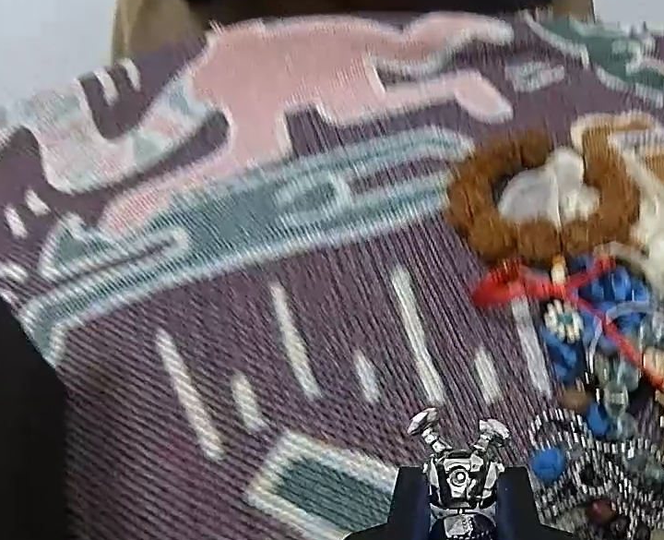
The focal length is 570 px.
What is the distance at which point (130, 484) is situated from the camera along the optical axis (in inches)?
6.80

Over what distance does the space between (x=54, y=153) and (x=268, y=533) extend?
26.9cm

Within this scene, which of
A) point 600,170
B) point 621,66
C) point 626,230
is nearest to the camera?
point 626,230

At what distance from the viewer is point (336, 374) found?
196mm

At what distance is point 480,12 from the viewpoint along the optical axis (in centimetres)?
51.8

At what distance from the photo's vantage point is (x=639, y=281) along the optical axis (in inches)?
7.79

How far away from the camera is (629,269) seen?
0.200 meters

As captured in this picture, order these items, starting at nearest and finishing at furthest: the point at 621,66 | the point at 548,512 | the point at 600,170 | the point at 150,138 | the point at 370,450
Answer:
the point at 548,512, the point at 370,450, the point at 600,170, the point at 150,138, the point at 621,66

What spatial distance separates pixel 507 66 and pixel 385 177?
14.9 centimetres

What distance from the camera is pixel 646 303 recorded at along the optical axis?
189mm

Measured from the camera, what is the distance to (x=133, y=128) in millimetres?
326

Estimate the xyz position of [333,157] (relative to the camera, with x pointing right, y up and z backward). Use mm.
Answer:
(-1, 57, -286)

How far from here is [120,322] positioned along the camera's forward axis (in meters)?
0.222

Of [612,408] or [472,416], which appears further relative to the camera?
[472,416]

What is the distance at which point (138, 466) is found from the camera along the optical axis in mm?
177

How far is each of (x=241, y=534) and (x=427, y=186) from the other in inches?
6.90

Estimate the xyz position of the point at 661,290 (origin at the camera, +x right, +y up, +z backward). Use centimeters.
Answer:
(13.2, -0.6, -20.2)

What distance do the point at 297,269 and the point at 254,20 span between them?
1.288ft

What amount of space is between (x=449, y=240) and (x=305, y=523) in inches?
5.20

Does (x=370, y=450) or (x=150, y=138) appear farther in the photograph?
(x=150, y=138)

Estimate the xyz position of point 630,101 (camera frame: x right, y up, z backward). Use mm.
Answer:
(186, 115, -320)

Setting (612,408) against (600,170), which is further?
(600,170)

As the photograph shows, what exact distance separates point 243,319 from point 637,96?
28.7cm
